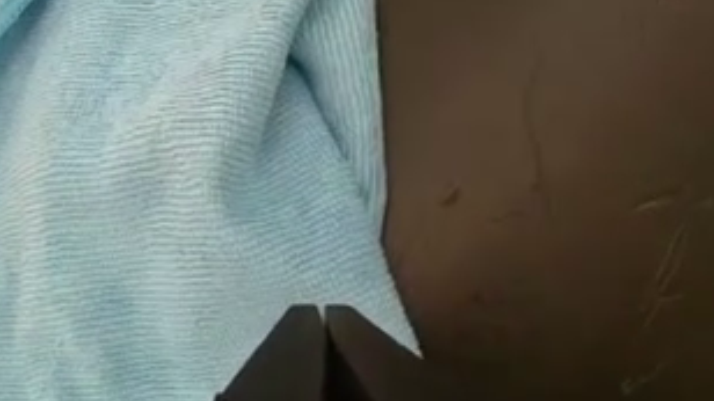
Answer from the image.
farther from camera (pixel <476, 144> vs pixel <253, 221>): Pixel <476, 144>.
lens-to-blue towel @ <156, 158> distance: 7.0 inches.
depth difference (pixel <40, 161> farther than pixel <293, 353>): 4.2 inches.
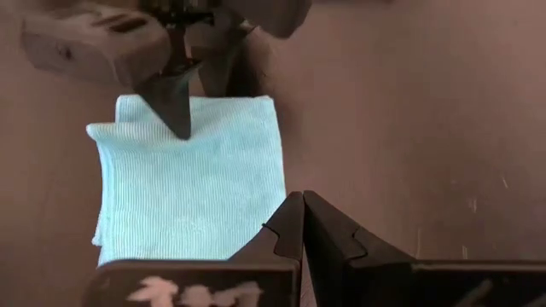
lens-to-pixel <292, 189> distance: 9.3 inches.
